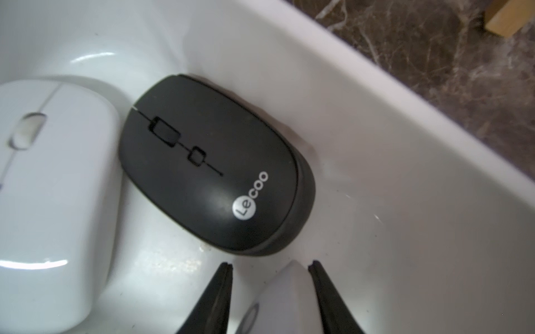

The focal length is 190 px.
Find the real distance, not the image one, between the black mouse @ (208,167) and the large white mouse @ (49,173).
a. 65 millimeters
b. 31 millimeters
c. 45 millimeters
a
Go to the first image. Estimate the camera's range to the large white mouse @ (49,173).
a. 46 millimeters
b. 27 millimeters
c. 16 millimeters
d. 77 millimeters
d
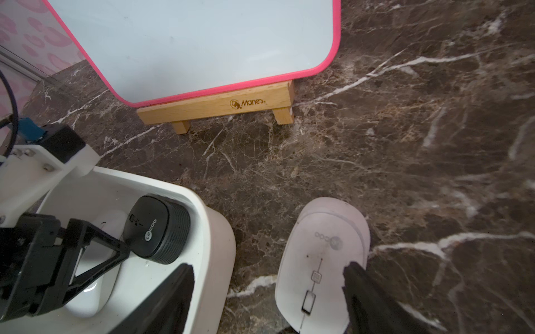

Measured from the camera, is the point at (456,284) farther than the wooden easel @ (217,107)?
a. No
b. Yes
a
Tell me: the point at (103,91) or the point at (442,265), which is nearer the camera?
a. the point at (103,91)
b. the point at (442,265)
b
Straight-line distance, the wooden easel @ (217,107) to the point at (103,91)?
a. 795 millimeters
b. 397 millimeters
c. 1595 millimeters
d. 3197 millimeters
b
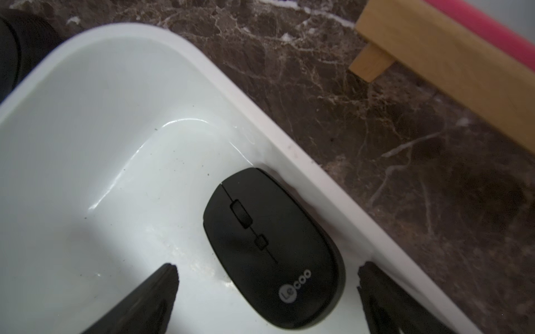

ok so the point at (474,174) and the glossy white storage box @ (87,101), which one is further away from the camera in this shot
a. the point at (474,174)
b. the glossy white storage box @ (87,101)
a
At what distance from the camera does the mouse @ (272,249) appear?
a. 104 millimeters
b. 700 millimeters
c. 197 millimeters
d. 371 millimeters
a
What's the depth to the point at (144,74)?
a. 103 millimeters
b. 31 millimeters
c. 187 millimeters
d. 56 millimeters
a
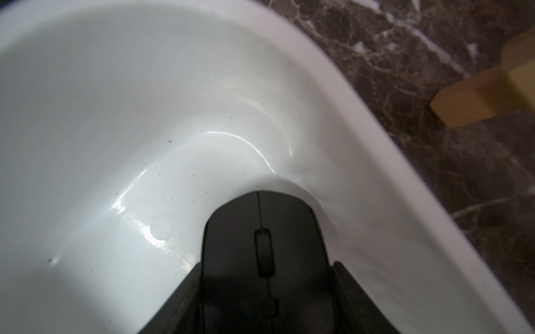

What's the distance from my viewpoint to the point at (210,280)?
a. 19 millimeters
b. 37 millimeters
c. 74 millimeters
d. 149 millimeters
c
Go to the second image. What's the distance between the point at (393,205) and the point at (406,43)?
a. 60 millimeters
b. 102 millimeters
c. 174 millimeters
c
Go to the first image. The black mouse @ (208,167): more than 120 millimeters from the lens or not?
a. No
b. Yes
a
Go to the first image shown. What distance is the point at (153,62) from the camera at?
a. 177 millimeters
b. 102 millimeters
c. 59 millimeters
b
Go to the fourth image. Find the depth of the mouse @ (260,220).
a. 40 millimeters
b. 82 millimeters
b
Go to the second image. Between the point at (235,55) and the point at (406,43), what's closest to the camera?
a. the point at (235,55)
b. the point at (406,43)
a
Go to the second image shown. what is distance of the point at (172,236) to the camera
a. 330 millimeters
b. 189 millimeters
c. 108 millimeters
b
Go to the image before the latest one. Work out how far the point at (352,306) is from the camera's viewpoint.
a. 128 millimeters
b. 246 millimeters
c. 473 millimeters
a
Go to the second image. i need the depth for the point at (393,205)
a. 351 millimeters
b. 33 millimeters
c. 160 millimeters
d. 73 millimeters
c
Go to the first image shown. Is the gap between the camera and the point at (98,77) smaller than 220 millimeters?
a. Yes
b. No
a
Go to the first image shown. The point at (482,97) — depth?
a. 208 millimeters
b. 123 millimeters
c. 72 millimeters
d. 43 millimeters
b
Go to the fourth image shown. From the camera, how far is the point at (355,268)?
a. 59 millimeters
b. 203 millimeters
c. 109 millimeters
c
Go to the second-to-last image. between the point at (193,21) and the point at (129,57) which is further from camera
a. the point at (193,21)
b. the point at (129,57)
a
